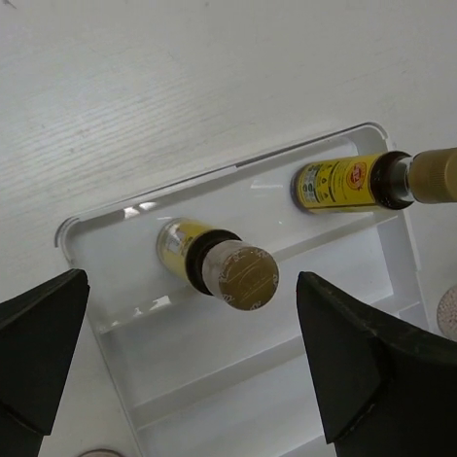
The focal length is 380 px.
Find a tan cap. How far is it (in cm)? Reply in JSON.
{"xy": [445, 175], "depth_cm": 18.6}
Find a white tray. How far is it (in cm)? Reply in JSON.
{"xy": [212, 378], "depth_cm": 32.5}
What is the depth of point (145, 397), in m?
0.313
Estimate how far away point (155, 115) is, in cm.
30.9
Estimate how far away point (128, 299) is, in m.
0.304
